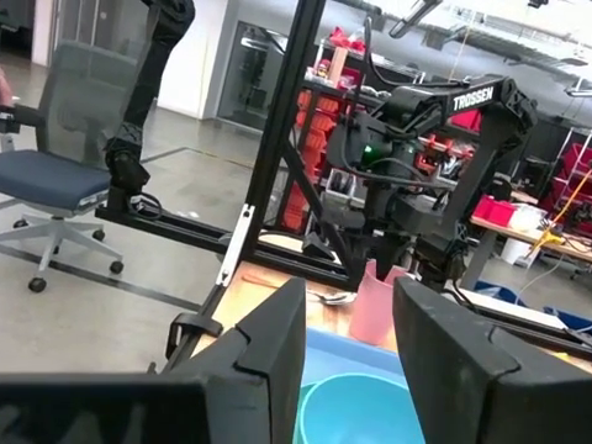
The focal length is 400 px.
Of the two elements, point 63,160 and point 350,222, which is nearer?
point 350,222

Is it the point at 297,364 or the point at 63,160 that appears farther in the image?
the point at 63,160

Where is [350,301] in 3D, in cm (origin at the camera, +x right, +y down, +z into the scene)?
(9.7, 13.9, 69.3)

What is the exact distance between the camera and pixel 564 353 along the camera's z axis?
2.429 ft

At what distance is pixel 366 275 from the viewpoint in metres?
0.58

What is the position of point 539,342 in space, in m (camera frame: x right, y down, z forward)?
(0.472, 0.233, 0.746)

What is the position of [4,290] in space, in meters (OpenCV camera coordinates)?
(-1.229, 0.289, 1.703)

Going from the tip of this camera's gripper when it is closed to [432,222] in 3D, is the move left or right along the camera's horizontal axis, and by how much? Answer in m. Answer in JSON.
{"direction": "right", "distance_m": 0.170}

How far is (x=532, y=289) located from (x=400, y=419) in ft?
11.96

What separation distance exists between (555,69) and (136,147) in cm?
515.7

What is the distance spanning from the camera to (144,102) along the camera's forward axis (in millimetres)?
670

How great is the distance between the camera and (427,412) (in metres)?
0.08

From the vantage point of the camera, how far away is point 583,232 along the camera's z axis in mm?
2861

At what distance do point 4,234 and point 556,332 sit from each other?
2.31m

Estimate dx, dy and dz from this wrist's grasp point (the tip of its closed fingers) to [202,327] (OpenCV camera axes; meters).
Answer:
(-0.132, 0.115, 0.401)

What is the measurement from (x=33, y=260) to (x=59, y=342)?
2.095 ft

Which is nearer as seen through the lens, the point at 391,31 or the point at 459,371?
the point at 459,371

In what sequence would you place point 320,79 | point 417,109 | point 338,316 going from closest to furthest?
point 417,109
point 338,316
point 320,79

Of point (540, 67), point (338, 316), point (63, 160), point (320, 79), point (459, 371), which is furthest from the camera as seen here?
point (540, 67)

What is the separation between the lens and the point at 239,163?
4.84 metres

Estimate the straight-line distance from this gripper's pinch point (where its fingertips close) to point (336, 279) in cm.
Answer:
63.7

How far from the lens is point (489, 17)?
4.24 m

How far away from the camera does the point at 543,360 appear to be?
6.0cm

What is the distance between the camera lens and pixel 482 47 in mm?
4557

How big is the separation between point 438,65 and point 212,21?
291.7 centimetres

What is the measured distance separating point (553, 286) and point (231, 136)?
4121 millimetres

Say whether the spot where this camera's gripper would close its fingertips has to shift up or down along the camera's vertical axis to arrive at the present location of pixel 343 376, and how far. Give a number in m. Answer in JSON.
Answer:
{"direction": "down", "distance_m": 0.125}
